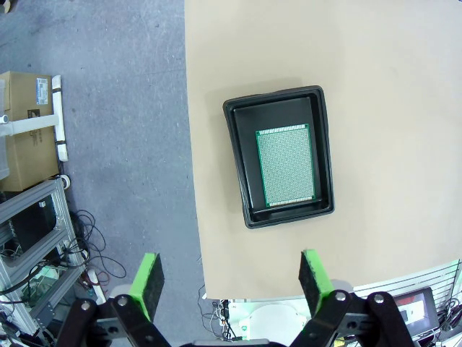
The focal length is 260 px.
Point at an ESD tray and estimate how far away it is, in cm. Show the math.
Position in the image: (238, 163)
Opposite edges: (236, 165), (328, 148)
Apparent size = √((328 − 236)² + (165 − 148)²) = 94 px
Real size ≈ 13.3 cm
Distance = focal length × real size / apparent size = 260 × 13.3 / 94 = 36.8 cm
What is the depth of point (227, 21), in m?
0.330
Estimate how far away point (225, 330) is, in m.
0.685
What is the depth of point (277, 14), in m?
0.325
